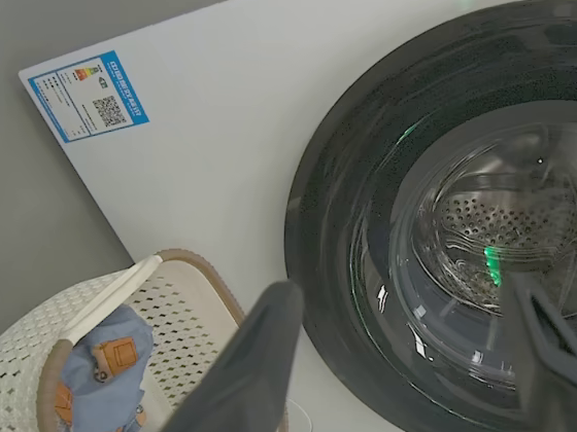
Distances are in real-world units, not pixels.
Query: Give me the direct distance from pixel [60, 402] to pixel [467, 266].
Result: About 37.6 cm
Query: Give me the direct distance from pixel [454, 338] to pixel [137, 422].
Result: About 31.8 cm
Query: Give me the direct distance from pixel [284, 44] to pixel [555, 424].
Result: About 38.4 cm
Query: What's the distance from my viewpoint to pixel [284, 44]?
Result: About 41.6 cm
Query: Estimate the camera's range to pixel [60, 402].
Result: About 44.4 cm
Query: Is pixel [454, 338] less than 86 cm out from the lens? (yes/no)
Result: Yes
